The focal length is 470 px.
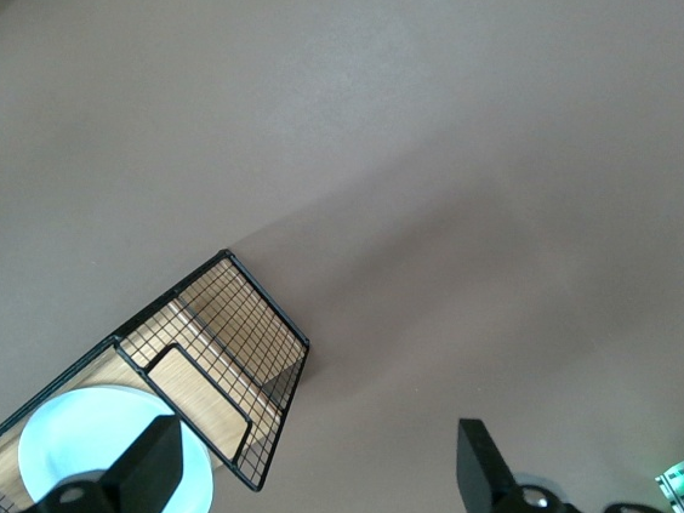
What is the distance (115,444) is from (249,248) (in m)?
0.241

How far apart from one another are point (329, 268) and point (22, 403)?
46.5cm

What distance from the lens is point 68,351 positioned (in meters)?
0.613

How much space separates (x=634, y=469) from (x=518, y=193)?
0.407 meters

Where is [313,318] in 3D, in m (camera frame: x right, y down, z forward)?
(-0.034, 0.075, 0.573)

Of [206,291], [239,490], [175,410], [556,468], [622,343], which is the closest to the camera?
[175,410]

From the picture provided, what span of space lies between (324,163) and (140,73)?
0.220 m

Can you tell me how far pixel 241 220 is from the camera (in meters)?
0.546

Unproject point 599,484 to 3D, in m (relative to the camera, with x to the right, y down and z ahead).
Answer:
(0.343, 0.303, 0.606)

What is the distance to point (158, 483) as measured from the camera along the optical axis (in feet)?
0.435

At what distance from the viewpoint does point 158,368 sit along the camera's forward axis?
428mm

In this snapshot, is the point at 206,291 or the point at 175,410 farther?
the point at 206,291

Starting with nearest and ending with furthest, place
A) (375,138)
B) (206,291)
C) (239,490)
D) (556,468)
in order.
(206,291) → (375,138) → (556,468) → (239,490)

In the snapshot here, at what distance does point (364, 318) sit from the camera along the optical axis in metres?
0.567

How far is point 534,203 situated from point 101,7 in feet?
1.658

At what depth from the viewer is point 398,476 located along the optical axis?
627 millimetres

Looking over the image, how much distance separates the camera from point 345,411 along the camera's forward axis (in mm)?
607

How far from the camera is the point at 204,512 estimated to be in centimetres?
44.0

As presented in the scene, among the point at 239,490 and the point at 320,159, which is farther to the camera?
the point at 239,490

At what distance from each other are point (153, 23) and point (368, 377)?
1.537 ft

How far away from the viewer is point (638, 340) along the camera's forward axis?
54.6 centimetres

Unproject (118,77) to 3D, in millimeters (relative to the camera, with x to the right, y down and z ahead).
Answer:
(-242, -194, 512)

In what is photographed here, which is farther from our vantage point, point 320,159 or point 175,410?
point 320,159
